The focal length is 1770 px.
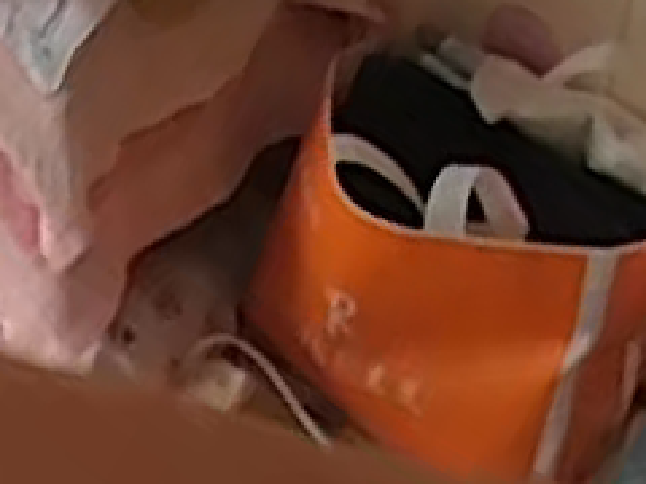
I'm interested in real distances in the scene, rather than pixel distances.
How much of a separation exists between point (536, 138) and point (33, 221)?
32.6 cm

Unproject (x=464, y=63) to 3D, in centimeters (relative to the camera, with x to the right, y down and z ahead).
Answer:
(9.4, -11.9, 117.5)

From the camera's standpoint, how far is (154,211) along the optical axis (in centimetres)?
117.0

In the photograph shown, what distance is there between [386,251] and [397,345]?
2.84 inches

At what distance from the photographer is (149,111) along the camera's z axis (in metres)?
1.14

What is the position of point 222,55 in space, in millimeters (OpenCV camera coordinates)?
(-67, -124, 1171)

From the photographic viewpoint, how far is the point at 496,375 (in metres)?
1.08

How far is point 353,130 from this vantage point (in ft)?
3.64

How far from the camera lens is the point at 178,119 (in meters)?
1.16

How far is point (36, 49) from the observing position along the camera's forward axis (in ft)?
3.24

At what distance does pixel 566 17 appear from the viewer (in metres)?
1.38

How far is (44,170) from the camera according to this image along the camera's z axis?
105.7 cm

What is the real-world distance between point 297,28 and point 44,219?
247 millimetres

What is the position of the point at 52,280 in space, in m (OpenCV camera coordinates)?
(-0.170, 0.024, 1.108)

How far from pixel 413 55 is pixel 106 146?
214 mm

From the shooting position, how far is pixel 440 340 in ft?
3.55
